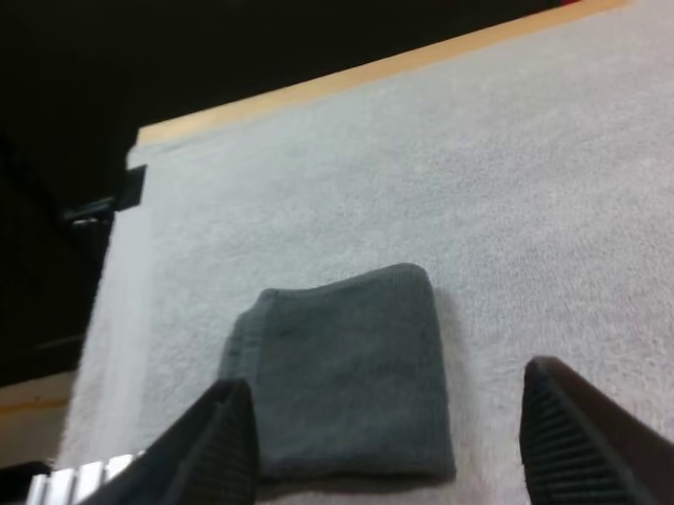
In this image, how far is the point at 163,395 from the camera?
1.247 ft

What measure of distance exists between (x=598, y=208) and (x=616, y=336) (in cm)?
10.1

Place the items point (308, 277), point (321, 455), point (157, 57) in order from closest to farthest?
1. point (321, 455)
2. point (308, 277)
3. point (157, 57)

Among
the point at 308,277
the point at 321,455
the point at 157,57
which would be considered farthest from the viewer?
the point at 157,57

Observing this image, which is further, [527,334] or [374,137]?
[374,137]

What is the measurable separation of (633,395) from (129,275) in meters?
0.354

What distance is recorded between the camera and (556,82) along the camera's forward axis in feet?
1.650

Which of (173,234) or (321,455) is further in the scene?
(173,234)

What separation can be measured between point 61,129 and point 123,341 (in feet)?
1.149

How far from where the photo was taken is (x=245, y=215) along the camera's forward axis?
1.637 feet

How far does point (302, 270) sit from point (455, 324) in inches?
4.71

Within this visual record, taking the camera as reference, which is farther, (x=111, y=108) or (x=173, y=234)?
(x=111, y=108)

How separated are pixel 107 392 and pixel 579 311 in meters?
0.278

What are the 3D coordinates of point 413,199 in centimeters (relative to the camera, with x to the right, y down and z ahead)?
(4.4, -4.5, 45.4)

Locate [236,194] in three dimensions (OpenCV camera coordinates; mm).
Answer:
(-94, -57, 525)

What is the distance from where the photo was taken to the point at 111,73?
0.649m

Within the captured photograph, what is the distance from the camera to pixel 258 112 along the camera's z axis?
61.0 cm

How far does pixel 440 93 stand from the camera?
0.545m

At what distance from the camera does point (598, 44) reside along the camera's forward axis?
0.517 metres

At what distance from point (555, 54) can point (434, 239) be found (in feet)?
0.728

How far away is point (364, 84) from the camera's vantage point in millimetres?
569

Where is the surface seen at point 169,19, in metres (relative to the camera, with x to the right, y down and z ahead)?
(-0.172, -0.231, 0.612)

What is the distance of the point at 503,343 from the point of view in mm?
338
